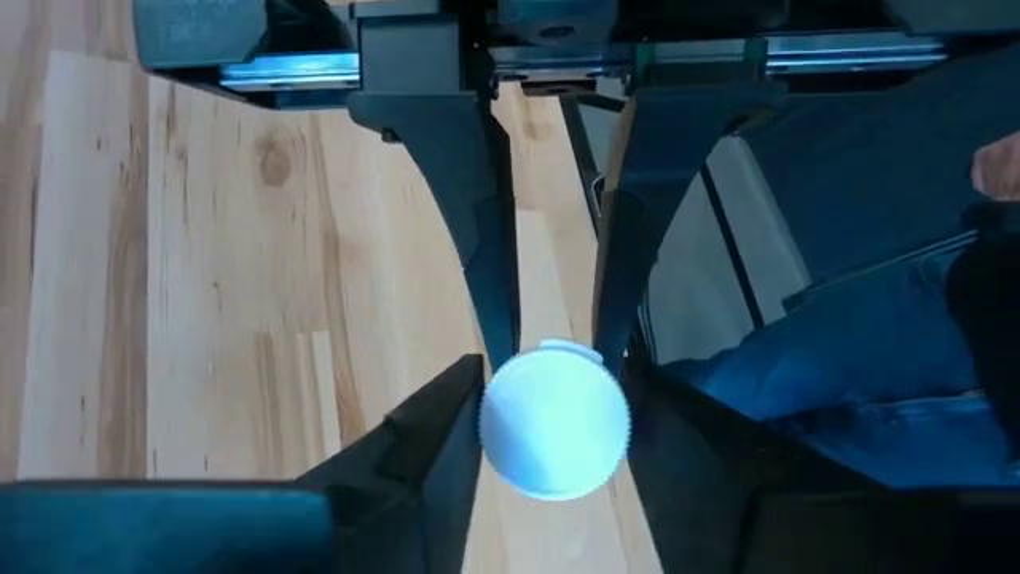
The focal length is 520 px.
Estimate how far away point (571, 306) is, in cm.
40.4
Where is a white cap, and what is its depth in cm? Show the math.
Pixel: (553, 423)
Endpoints: (518, 355), (590, 491)
Apparent size = √((590 − 518)² + (491 − 355)²) = 154 px
Actual size ≈ 2.6 cm
Distance from the camera = focal length × actual size / apparent size = 520 × 2.6 / 154 = 8.8 cm
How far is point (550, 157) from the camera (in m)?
0.451
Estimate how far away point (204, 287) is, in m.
0.278
